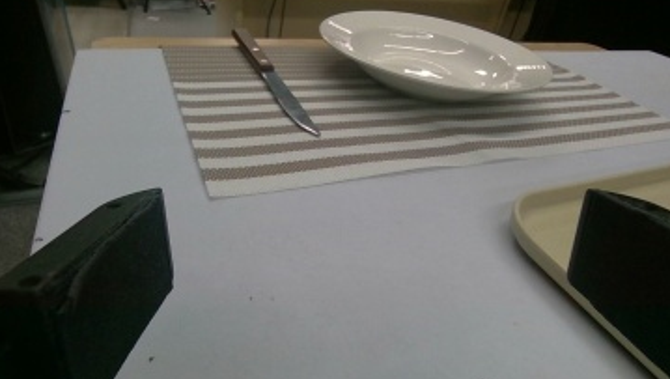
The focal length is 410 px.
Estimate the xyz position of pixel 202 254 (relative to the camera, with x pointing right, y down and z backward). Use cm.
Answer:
(-6.0, 2.9, -18.0)

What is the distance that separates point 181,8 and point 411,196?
317.2cm

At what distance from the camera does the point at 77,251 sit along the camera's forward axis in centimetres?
6.2

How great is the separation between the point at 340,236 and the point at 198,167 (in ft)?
0.306

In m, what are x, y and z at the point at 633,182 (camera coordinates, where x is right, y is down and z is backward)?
(0.201, -0.005, -0.275)

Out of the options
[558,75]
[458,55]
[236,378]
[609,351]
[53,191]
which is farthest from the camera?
[558,75]

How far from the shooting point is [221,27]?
5.642ft

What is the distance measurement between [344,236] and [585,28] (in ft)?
4.837

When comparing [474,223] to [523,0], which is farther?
[523,0]

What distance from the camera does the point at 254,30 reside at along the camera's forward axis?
1552 mm

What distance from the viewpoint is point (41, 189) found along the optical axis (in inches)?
44.90

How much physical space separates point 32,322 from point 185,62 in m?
0.335

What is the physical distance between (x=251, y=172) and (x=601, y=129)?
0.319 meters

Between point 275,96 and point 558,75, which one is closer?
point 275,96

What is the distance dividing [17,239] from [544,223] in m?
1.210

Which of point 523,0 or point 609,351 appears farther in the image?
point 523,0

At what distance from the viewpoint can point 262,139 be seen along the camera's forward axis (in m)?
0.265

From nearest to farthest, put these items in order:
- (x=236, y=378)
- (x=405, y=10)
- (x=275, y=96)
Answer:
(x=236, y=378) → (x=275, y=96) → (x=405, y=10)

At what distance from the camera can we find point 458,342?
16.2 cm

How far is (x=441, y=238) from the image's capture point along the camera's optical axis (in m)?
0.212

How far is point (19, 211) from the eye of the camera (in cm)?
106.7

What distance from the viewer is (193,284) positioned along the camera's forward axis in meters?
0.167

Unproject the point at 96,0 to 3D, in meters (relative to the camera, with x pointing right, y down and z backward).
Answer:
(-1.654, -1.304, -2.771)
